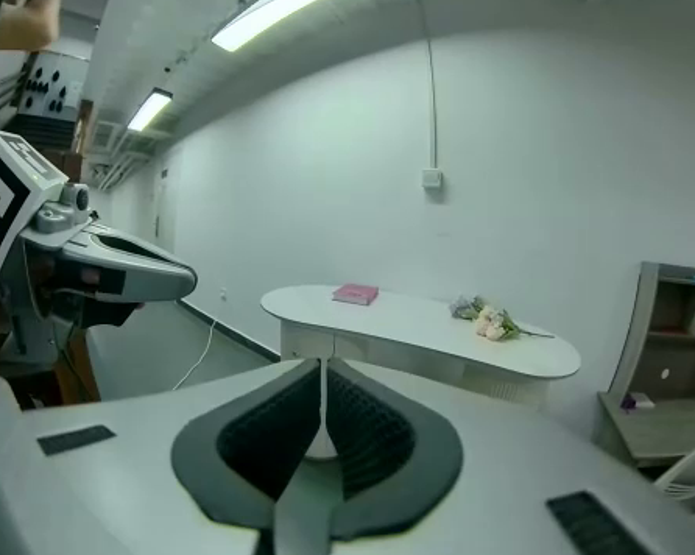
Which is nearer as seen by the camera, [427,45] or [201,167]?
[427,45]

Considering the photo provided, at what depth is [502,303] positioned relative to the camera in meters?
0.916

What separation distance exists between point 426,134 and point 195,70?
248.7 cm

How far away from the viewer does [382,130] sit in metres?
1.092

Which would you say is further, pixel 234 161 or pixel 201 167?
pixel 201 167

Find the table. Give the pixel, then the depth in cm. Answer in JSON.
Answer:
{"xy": [418, 323], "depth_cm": 78.5}

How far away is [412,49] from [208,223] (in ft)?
7.450

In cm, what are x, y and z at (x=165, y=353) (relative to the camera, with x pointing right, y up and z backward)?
(-145.0, -65.8, -157.3)

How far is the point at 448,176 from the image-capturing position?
38.18 inches

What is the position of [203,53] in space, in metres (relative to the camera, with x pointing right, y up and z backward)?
(-1.307, 2.037, -1.339)

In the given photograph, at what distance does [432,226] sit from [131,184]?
20.390ft

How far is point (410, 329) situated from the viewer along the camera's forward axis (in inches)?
28.60

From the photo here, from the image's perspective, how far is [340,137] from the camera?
1221 millimetres

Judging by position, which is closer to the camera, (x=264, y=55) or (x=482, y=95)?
(x=482, y=95)

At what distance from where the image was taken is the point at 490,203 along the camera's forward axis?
895 millimetres

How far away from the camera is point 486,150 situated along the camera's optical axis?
33.96 inches

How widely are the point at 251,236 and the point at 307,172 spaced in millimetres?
701

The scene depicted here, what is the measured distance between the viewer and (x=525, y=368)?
0.480 m
